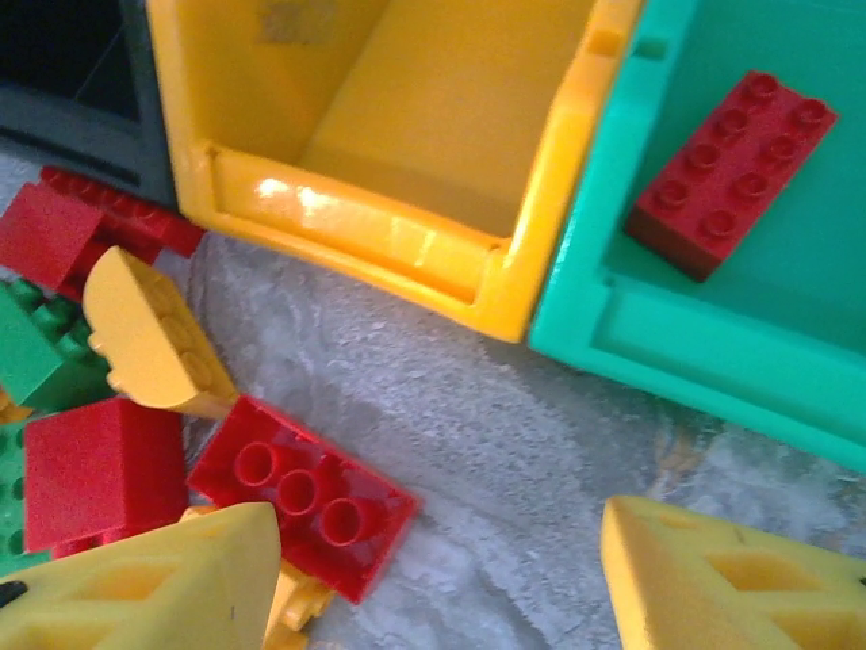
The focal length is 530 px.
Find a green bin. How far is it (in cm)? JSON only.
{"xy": [704, 312], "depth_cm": 12.7}
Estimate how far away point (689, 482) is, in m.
0.159
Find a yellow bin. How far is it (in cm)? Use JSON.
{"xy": [406, 122], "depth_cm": 20.7}
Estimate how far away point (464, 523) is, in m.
0.165
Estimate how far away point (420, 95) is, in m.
0.210
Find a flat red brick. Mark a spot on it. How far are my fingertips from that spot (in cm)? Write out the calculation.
Where the fingertips would meet: pixel (440, 525), depth ≈ 9.3 cm
Flat red brick: pixel (305, 494), depth ≈ 15.8 cm
Forward = object depth − fingertip depth = 15.8 − 9.3 = 6.5 cm
Right of the fingertips ≈ -4.0 cm
Down from the fingertips ≈ 1.5 cm
Distance = √(forward² + right² + down²) = √(6.5² + (-4.0)² + 1.5²) = 7.8 cm
